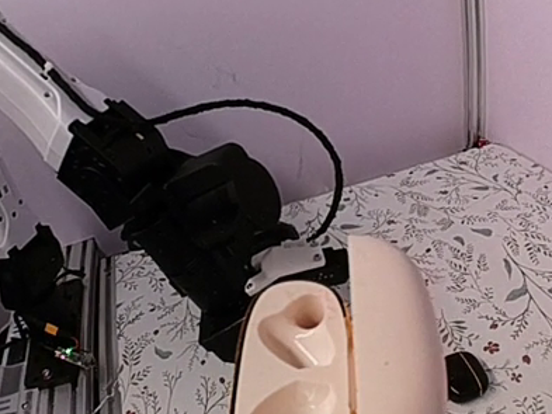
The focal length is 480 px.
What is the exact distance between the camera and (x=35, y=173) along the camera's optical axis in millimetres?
692

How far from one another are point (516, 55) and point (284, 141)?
425 mm

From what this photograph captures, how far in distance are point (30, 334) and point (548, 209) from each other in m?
0.726

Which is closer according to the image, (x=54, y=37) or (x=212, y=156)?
(x=212, y=156)

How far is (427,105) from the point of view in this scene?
83.8 centimetres

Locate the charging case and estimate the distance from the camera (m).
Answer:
(315, 396), 0.078 m

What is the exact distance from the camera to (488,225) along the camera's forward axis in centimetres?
61.8

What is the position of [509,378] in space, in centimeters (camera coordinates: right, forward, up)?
(22.4, 40.4, -16.6)

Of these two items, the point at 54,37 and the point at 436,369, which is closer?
the point at 436,369

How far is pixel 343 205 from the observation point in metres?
0.733

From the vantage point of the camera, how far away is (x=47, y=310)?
526 mm

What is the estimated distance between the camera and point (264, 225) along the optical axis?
1.161 ft

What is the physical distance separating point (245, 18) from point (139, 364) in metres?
0.502

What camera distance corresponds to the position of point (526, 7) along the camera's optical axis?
0.646 meters

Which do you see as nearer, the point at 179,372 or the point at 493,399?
the point at 493,399

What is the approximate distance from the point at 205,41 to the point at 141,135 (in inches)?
13.96

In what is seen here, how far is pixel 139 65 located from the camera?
2.190 ft

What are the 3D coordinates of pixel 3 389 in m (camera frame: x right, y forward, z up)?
(-0.333, 0.489, -0.221)
